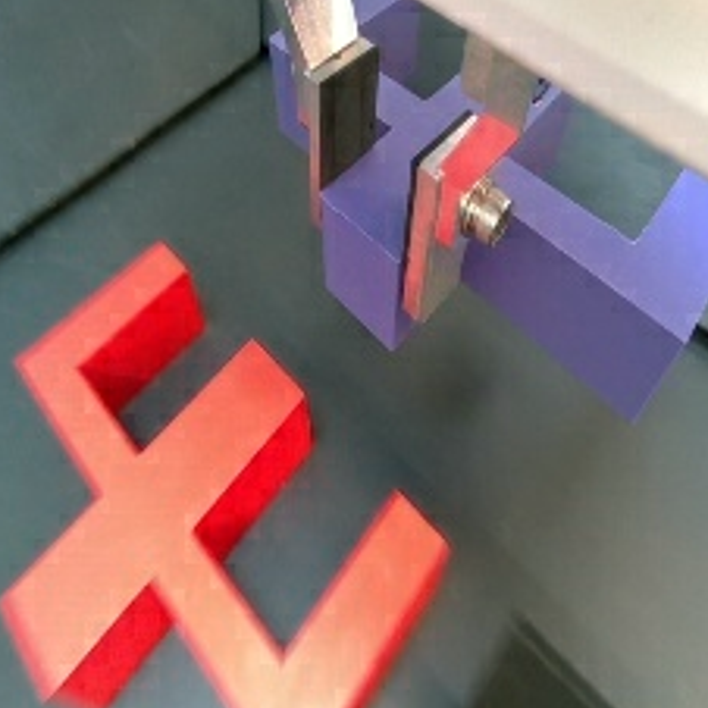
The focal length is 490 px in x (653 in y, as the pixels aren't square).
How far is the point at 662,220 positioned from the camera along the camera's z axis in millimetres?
144

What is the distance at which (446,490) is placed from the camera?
19.4 centimetres

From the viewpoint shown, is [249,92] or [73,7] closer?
[73,7]

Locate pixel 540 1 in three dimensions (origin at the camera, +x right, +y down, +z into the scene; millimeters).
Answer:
(24, -34, 62)

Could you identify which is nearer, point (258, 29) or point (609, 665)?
point (609, 665)

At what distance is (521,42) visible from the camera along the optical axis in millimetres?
67

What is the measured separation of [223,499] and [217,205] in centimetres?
15.1

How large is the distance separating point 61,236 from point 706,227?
0.291m

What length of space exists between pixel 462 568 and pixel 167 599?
0.101 metres

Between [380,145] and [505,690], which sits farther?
[380,145]

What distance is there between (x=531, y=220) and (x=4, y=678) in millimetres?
205

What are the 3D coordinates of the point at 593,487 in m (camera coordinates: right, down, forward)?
(0.095, 0.039, 0.194)

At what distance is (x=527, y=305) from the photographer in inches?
6.15

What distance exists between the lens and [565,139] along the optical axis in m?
0.244

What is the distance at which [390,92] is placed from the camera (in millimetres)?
176

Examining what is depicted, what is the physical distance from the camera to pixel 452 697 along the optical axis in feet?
0.530

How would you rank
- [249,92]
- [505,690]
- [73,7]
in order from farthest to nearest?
[249,92], [73,7], [505,690]

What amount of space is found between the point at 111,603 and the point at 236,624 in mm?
39

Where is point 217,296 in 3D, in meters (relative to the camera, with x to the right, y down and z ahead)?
(-0.068, -0.022, 0.242)

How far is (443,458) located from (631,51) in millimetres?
155

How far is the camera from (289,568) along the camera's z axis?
0.594 feet

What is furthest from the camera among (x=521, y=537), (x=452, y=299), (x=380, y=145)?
(x=452, y=299)

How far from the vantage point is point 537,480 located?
0.195 metres
